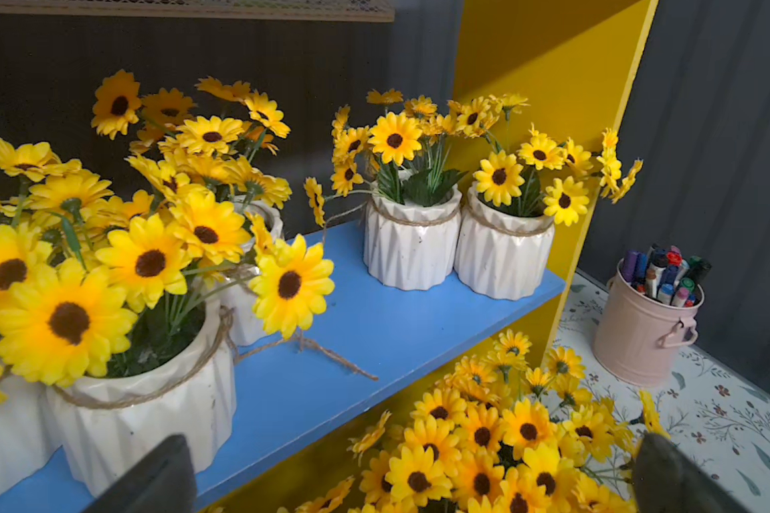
How far is the twine at <226, 314> in front of your fingers, counting only the direction they point? [m] Round it.

0.15 m in the pointing direction.

Based on this wrist cam shot, is the twine at <226, 314> left of where the TCP is now?

Yes.

What is the forward (approach-axis) distance from the jaw tips to the floor pot at <409, 236>? [m] Round it.

Approx. 0.28 m.

tool tip to the sunflower pot at <114, 417>, distance please
[m] Round it.

Around 0.20 m to the sunflower pot at <114, 417>.

